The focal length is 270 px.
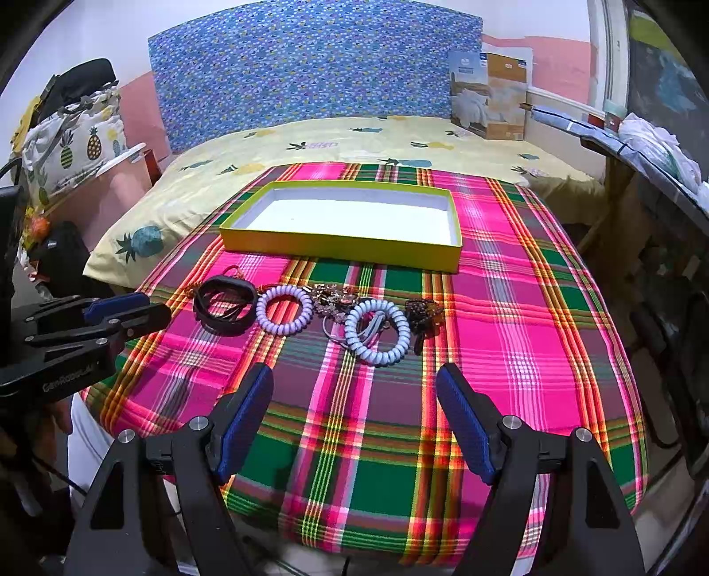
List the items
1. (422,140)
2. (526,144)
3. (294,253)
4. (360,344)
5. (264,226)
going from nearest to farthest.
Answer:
(360,344) → (294,253) → (264,226) → (422,140) → (526,144)

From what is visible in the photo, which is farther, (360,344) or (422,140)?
(422,140)

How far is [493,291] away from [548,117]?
0.582 meters

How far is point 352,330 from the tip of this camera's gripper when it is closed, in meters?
0.078

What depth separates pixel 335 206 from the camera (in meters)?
0.381

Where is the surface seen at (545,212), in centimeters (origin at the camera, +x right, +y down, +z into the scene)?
(33.9, -14.9, 37.6)

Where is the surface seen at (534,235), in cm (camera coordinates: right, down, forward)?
(26.6, -9.1, 32.8)

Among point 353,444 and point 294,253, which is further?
point 294,253

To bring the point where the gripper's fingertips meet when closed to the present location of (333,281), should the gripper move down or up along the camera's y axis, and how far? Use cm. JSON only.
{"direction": "up", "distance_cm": 5.3}

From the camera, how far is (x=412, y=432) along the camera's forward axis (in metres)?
0.159

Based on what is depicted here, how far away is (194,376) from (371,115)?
5.313 ft

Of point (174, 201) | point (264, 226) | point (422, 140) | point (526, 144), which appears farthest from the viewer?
point (526, 144)

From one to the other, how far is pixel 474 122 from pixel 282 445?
1667mm

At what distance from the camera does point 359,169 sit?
501 millimetres

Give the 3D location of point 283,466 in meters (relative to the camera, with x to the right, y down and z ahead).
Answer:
(-0.044, 0.107, 0.145)

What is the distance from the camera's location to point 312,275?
276 millimetres

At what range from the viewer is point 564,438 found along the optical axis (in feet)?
0.201

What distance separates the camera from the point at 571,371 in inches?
7.00

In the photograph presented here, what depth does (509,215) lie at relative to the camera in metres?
0.367

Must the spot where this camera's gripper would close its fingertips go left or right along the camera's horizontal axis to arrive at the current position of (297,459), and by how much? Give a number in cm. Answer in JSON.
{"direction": "left", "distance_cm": 3.6}

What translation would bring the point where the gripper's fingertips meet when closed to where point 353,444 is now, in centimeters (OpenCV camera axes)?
(-0.1, 5.7, 2.7)

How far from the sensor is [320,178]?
47.4cm

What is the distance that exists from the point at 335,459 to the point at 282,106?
5.241 feet

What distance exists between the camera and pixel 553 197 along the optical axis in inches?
28.06

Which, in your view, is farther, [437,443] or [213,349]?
[213,349]

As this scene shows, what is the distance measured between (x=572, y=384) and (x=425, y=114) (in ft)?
5.636

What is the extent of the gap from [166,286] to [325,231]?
0.692 feet
